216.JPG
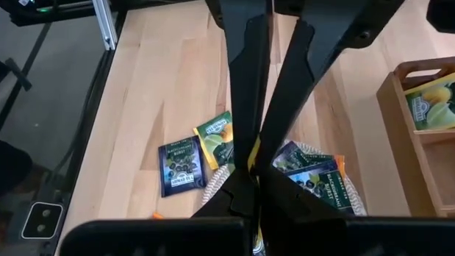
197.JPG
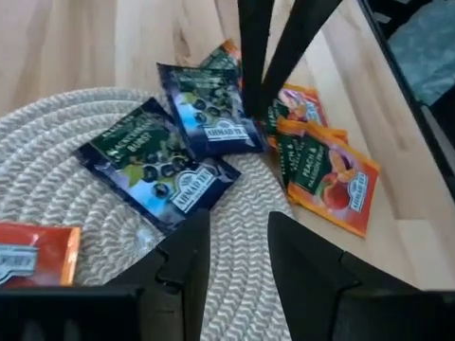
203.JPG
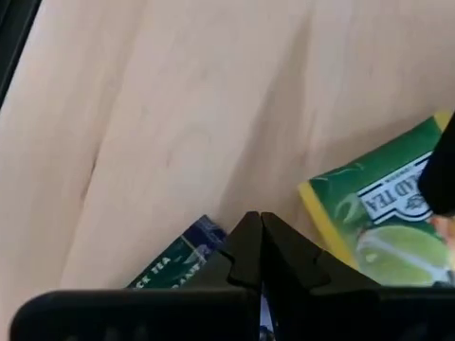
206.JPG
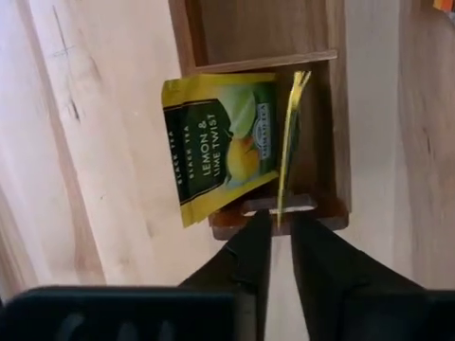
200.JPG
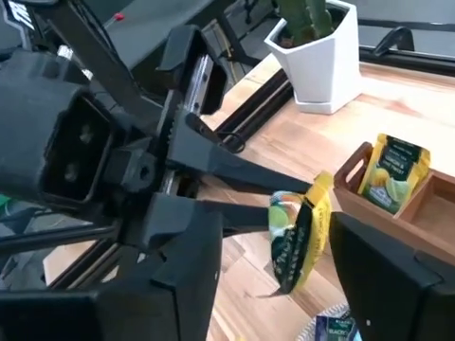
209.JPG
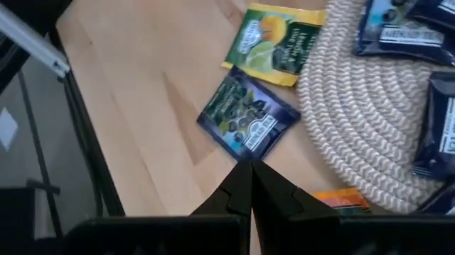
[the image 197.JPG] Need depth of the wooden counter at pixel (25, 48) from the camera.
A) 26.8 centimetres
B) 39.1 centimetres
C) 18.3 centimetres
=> C
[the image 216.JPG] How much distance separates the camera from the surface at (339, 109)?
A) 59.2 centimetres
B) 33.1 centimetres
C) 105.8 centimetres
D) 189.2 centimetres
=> B
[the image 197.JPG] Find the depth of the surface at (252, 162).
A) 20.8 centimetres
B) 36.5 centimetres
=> A
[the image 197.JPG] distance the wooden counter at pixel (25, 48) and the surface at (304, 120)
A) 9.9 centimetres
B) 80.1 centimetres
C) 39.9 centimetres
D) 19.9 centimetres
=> D
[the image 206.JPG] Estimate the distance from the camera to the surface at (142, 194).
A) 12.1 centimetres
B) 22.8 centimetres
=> B
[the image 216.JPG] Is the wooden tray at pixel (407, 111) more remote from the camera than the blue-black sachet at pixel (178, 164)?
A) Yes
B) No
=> B
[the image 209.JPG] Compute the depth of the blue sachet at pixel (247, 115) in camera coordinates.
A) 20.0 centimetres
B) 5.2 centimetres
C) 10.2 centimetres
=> A
